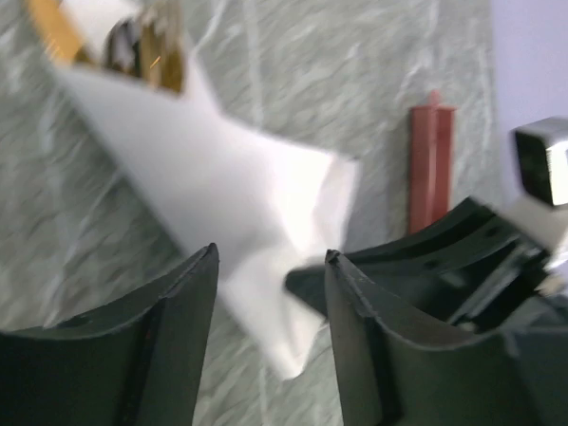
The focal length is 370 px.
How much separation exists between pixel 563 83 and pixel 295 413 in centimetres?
51.5

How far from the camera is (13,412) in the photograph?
1.75 inches

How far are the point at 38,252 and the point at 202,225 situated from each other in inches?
2.78

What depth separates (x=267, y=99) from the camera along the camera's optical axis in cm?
21.8

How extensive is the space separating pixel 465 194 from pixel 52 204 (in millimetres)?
433

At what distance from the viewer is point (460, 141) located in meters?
0.420

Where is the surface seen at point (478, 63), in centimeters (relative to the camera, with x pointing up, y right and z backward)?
(17.8, 23.1, -43.6)

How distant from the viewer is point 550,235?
182 mm

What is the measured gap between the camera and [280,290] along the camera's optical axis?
0.210 meters

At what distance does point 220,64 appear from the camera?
0.637ft

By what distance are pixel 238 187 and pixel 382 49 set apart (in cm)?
18.4

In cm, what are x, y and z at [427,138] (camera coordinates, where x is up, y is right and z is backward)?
(6.5, 12.6, -32.3)

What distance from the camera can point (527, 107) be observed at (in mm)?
512

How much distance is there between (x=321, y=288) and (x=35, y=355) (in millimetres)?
170

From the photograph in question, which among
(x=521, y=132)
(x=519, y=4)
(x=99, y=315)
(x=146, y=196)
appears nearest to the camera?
(x=99, y=315)

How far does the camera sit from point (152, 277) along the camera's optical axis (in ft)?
0.588

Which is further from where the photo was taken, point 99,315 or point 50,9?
point 50,9

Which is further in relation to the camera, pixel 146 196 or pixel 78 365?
pixel 146 196

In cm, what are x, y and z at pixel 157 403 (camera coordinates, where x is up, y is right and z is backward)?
(-4.2, -2.8, -8.2)

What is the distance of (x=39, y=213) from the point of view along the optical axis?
144mm

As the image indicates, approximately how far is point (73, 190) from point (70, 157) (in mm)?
13

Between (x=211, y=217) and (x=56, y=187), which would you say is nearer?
(x=56, y=187)

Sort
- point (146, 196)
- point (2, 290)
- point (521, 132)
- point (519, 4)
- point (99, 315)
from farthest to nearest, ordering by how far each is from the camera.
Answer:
point (519, 4) > point (521, 132) > point (146, 196) > point (2, 290) > point (99, 315)
